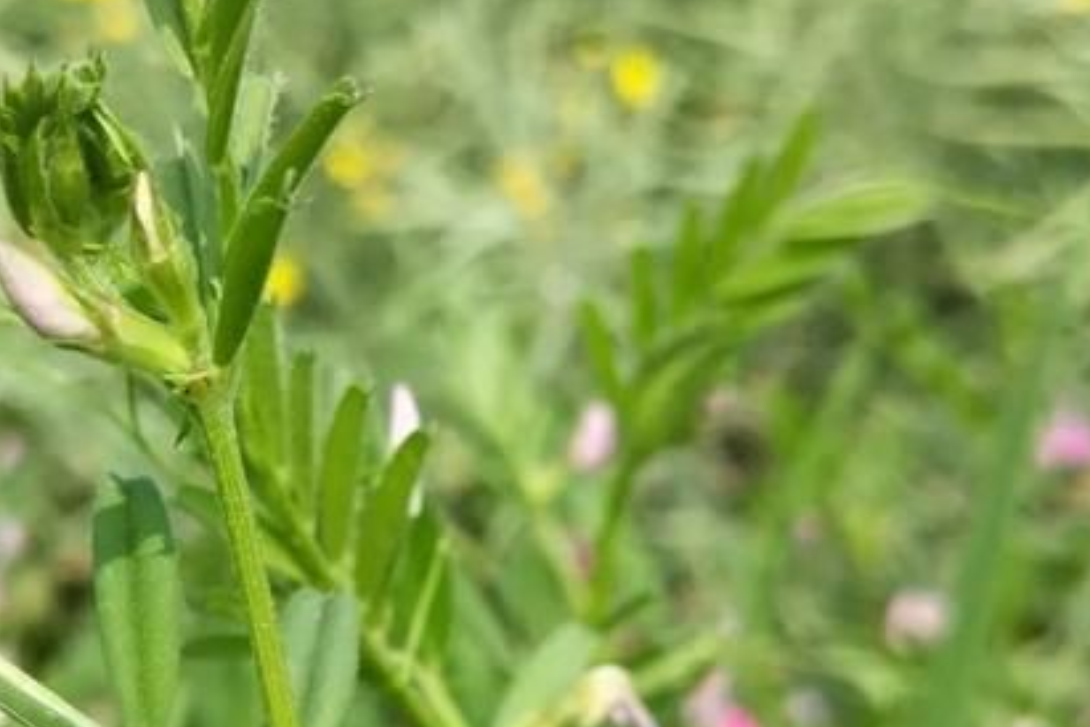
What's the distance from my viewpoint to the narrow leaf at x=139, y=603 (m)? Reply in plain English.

I'd say 0.291 m.

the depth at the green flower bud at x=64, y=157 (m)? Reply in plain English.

The depth is 0.260 m.

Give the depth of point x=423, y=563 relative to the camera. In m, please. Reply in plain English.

0.344 m from the camera.

